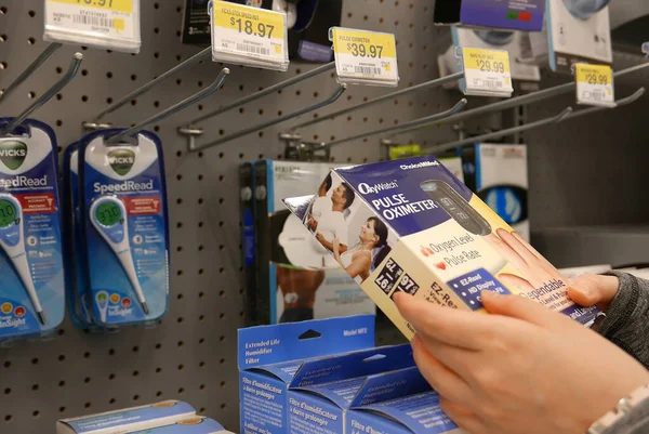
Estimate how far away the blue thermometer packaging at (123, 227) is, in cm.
94.1
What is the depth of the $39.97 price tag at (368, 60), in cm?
84.6
